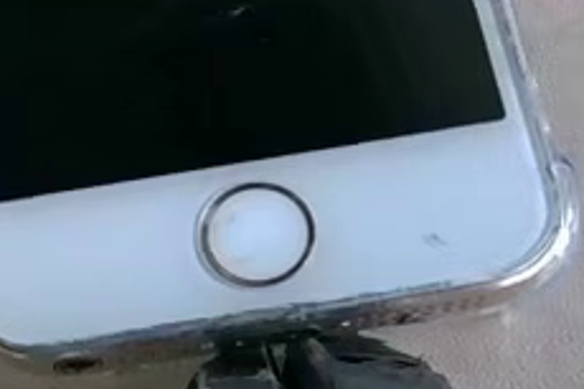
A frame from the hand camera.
What's the length of the vector from the round home button @ (255, 227) to the white smartphone @ (242, 100)?
0.014 m
Can the hand, opened 0.03 m, get around the round home button @ (255, 227)?
A: Yes B: No
A: Yes
